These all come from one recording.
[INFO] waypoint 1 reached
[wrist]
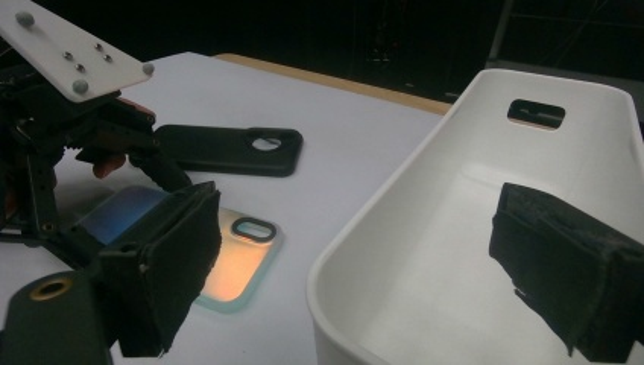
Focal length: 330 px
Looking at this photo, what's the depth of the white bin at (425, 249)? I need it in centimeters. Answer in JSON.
{"value_cm": 23.2}

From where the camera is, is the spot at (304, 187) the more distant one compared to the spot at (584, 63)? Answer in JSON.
{"value": false}

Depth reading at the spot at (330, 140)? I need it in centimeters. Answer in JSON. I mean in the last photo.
{"value_cm": 36.8}

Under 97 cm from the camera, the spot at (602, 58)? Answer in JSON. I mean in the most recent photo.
{"value": false}

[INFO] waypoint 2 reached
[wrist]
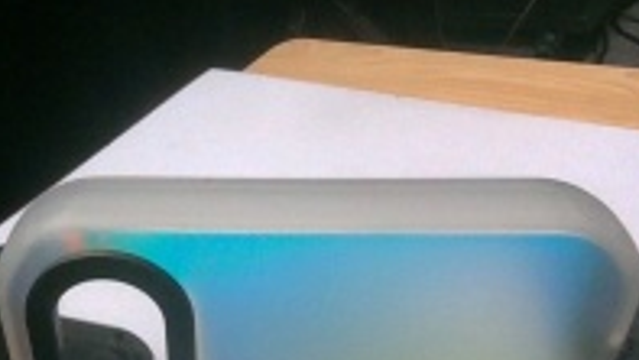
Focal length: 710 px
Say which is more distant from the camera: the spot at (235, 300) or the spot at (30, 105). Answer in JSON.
{"value": "spot at (30, 105)"}

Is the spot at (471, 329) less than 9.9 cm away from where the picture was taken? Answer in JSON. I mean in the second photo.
{"value": true}

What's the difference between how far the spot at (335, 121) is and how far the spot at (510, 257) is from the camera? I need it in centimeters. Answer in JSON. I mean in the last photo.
{"value_cm": 43.6}

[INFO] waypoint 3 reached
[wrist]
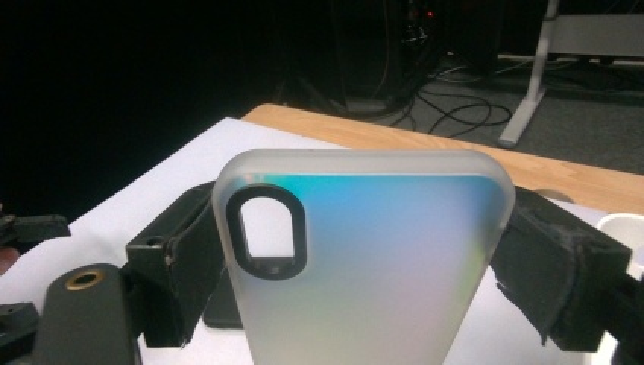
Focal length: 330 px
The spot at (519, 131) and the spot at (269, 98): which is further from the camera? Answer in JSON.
{"value": "spot at (269, 98)"}

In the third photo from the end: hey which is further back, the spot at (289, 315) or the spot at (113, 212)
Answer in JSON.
{"value": "spot at (113, 212)"}

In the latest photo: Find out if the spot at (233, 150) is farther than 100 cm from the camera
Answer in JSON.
{"value": false}

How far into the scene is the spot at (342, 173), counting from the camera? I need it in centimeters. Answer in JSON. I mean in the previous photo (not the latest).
{"value_cm": 45.3}

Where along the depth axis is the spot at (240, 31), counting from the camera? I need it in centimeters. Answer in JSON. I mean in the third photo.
{"value_cm": 140.4}

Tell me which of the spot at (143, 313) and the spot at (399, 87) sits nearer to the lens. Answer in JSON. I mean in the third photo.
{"value": "spot at (143, 313)"}

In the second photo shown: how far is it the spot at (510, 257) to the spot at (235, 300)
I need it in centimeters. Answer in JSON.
{"value_cm": 2.7}

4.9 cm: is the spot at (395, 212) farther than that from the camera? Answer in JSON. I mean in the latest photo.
{"value": true}

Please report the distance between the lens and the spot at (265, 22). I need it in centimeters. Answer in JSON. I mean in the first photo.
{"value_cm": 150.5}

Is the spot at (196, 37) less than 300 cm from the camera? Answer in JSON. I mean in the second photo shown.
{"value": true}

